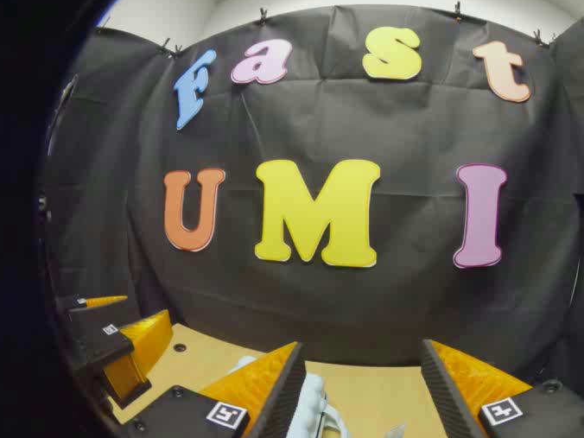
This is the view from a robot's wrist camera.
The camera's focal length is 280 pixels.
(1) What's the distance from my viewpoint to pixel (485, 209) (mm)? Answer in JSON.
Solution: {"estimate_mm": 632}
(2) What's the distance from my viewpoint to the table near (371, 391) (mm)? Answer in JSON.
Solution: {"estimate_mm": 612}
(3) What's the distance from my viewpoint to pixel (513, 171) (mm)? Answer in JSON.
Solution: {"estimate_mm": 615}
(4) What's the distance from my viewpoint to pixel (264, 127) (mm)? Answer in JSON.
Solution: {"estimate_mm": 836}
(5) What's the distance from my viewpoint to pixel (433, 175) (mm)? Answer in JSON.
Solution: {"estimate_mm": 686}
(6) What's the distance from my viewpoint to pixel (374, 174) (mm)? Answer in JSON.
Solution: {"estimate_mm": 733}
